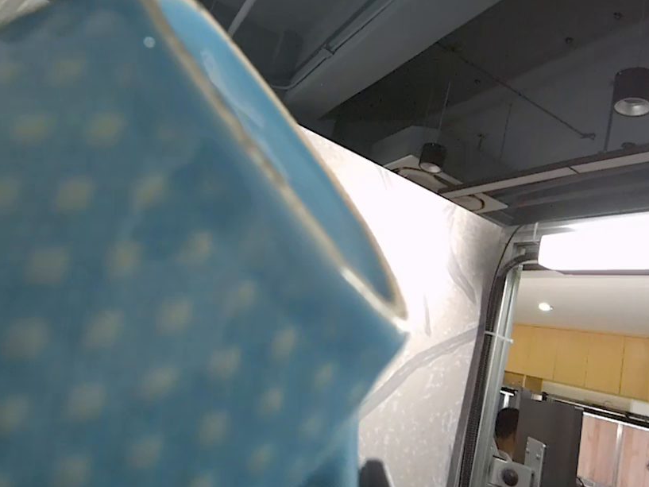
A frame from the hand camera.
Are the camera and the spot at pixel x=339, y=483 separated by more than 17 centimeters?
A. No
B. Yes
A

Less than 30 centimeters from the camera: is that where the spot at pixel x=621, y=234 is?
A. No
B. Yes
A

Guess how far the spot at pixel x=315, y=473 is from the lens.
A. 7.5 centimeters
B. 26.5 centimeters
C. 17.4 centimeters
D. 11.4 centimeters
A

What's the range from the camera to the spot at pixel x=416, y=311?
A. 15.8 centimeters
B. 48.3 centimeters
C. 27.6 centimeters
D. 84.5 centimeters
D

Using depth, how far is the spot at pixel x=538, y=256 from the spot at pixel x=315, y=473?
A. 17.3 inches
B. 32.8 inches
B

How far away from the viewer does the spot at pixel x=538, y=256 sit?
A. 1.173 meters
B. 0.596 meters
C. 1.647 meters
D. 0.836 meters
D

